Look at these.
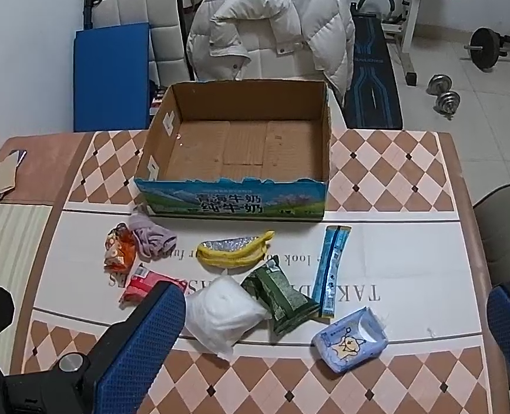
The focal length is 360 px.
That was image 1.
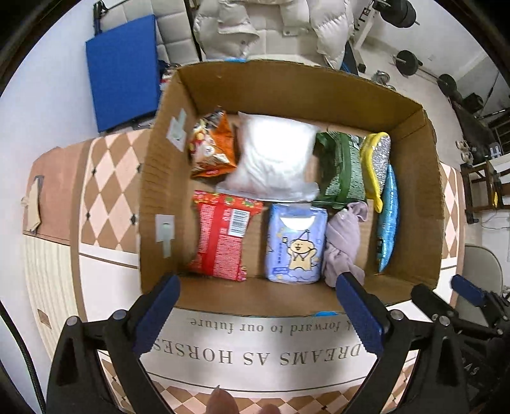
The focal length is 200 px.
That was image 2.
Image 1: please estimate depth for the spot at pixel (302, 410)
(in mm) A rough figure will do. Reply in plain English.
479 mm.
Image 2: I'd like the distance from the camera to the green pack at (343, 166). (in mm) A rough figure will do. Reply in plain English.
It's 218 mm away.
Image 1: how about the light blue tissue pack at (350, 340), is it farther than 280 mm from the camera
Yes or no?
Yes
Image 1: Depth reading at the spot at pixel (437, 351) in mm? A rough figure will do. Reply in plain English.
493 mm from the camera.
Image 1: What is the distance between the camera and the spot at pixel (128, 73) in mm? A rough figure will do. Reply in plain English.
I'd say 1182 mm.
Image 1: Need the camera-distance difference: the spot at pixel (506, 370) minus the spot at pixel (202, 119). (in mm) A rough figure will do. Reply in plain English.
Close to -357 mm.
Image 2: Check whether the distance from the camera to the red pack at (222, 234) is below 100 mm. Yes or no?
No
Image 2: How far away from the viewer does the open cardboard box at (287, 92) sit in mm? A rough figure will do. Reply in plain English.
I'd estimate 214 mm.
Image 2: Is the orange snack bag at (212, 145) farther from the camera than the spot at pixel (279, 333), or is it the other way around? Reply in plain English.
I'd go with the spot at pixel (279, 333).
